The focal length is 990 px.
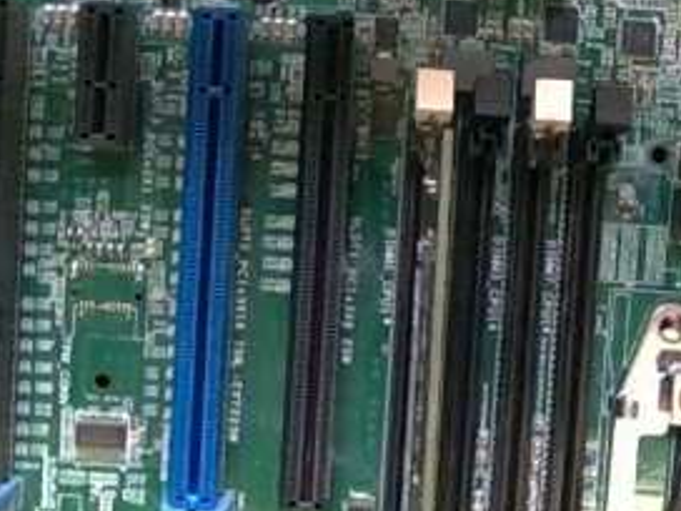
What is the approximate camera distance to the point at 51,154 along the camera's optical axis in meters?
0.186

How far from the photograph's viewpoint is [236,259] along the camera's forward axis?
0.613ft

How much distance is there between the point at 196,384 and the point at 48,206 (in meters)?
0.044

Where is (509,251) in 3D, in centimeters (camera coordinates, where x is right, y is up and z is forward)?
(3.2, 0.1, 18.6)

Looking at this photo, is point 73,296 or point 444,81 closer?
point 444,81

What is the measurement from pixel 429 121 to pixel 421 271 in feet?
0.101

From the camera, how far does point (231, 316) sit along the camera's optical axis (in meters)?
0.187

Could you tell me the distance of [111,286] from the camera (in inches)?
7.37

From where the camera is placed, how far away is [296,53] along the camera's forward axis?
0.609 feet

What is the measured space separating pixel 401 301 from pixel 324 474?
3.6cm

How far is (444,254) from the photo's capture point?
0.182m

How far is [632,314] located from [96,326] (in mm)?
102

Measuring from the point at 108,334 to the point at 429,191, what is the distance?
0.067m

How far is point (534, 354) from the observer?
0.187 metres

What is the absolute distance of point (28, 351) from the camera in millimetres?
188

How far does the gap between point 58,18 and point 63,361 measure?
0.065 metres

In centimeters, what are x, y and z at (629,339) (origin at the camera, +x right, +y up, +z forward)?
(5.5, -1.6, 18.8)

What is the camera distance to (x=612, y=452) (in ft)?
0.619

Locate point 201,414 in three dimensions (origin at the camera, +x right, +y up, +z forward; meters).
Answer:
(-0.026, -0.029, 0.181)

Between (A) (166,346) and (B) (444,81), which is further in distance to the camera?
(A) (166,346)
